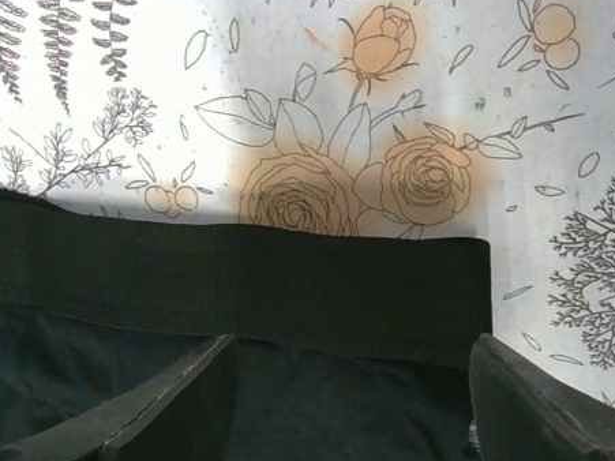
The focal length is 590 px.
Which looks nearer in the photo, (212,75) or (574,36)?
(574,36)

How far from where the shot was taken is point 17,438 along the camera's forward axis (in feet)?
0.79

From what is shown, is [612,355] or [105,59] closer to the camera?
[612,355]

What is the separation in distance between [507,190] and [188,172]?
98 mm

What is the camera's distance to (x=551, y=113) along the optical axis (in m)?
0.15

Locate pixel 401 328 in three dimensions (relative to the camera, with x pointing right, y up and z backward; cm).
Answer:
(2.9, -3.0, -17.7)

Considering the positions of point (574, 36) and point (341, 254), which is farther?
point (341, 254)

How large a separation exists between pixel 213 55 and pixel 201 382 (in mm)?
103

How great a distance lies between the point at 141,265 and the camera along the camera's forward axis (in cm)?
20.2

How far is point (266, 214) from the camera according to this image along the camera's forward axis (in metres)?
0.19

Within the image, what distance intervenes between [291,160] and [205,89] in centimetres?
3.3

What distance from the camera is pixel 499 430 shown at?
113 mm

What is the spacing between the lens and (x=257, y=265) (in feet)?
0.62

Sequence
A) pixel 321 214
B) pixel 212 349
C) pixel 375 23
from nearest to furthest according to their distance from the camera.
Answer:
pixel 212 349 → pixel 375 23 → pixel 321 214

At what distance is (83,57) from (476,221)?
130mm

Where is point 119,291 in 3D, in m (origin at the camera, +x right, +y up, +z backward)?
(-0.064, -0.021, -0.206)

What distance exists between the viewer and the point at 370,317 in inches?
7.06

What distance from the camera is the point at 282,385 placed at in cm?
20.0

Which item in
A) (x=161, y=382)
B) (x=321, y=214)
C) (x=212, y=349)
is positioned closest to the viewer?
(x=161, y=382)

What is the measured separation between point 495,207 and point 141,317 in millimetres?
123

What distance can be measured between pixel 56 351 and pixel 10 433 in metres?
0.05

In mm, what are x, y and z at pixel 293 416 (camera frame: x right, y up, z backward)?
(-5, -64, -201)

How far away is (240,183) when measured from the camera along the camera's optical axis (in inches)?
7.41
